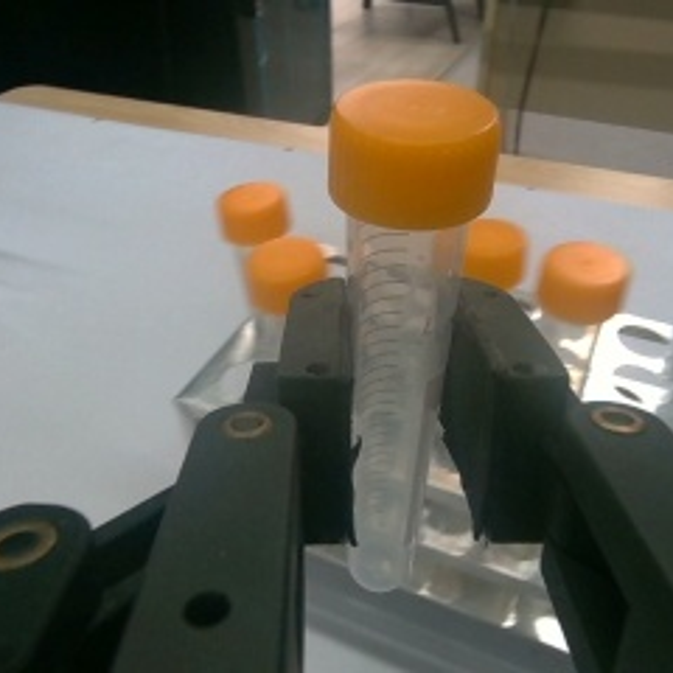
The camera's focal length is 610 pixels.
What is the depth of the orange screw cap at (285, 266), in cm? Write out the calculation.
Real size ~ 2.1 cm
Opposite edges: (251, 297), (312, 243)
Apparent size = sqrt((312 - 251)**2 + (297 - 243)**2) = 81 px
Distance = focal length * real size / apparent size = 610 * 2.1 / 81 = 15.8 cm
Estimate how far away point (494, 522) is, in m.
0.080
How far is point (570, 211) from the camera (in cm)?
43.3
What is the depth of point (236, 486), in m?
0.062
